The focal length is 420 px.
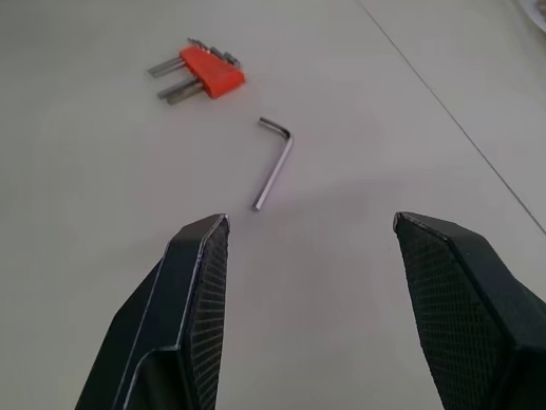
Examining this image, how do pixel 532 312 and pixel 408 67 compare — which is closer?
pixel 532 312

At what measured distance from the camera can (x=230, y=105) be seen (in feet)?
0.958

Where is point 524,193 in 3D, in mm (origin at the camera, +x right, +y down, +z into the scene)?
(187, -8, 315)

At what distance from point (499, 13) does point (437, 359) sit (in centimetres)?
48.8

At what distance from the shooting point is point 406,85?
0.353 m

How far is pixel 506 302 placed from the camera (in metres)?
0.063

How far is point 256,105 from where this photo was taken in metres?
0.298

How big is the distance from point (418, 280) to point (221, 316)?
4.2 centimetres

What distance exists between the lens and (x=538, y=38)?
43.7cm

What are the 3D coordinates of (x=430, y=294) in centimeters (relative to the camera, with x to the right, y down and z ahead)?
(3.1, 1.8, 8.3)

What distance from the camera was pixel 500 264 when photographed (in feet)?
0.231

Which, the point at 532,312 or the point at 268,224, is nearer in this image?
the point at 532,312

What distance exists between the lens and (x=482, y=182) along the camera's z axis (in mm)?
311

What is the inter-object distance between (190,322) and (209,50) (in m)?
0.283

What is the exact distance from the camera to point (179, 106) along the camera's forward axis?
28.1 cm

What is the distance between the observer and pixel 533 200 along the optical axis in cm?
31.4

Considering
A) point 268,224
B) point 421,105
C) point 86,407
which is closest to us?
point 86,407

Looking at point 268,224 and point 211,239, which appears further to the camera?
point 268,224

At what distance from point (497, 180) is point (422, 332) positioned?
27.0 cm

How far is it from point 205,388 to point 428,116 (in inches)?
12.50

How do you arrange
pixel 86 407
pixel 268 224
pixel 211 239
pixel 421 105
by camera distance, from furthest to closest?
pixel 421 105 → pixel 268 224 → pixel 211 239 → pixel 86 407

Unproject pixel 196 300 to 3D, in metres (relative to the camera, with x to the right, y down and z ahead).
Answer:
(-0.012, 0.015, 0.065)

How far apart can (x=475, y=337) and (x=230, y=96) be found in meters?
0.257
